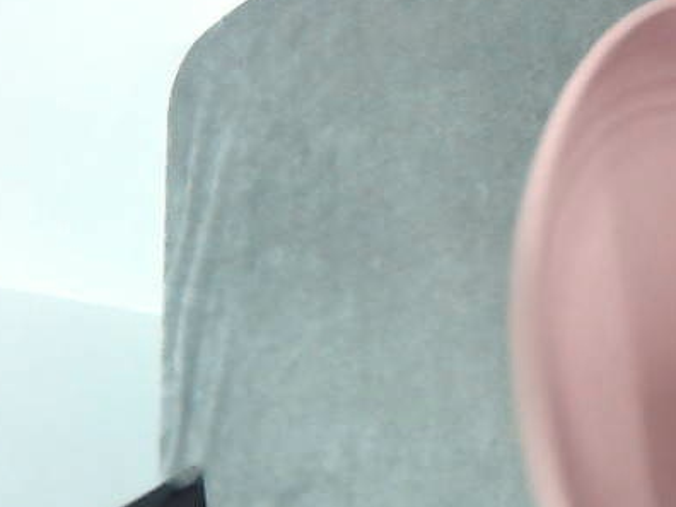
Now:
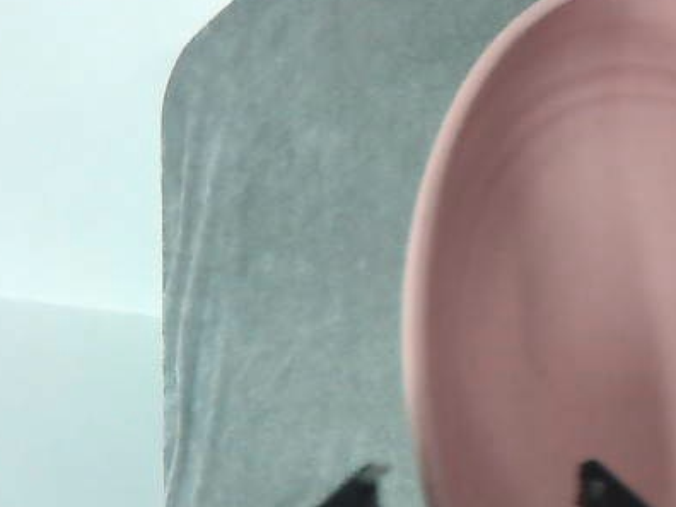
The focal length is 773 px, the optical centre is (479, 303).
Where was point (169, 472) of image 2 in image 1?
[166, 460]
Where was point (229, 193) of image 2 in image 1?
[238, 187]
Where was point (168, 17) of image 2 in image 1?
[185, 11]
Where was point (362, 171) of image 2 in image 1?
[379, 172]
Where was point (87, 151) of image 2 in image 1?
[89, 138]
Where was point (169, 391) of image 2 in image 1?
[168, 381]
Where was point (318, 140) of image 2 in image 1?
[334, 140]
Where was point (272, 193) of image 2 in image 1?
[284, 189]
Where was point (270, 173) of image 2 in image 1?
[283, 169]
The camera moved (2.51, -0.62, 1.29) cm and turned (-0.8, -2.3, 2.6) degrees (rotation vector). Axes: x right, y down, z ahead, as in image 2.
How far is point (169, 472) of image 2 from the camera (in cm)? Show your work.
In image 1: (166, 460)
Lens distortion: small
Without the rotation = (166, 460) rotated by (0.8, 2.3, -2.6) degrees = (209, 460)
Shift in x = 209 - 169 = 40 px
Pixels from centre = 209 - 479 = -270 px
Depth = (focal length × move right - pixels from centre × move ahead) / shift = (773 × 2.51 - (-270) × 1.29) / 40 = (1940.23 - (-348.3)) / 40 = 2288.53 / 40 = 57.2 cm
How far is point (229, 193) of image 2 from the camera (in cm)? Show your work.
In image 1: (238, 187)
Lens distortion: small
Without the rotation = (238, 187) rotated by (0.8, 2.3, -2.6) degrees = (266, 188)
Shift in x = 266 - 229 = 37 px
Pixels from centre = 266 - 479 = -213 px
Depth = (focal length × move right - pixels from centre × move ahead) / shift = (773 × 2.51 - (-213) × 1.29) / 37 = (1940.23 - (-274.77)) / 37 = 2215 / 37 = 59.9 cm
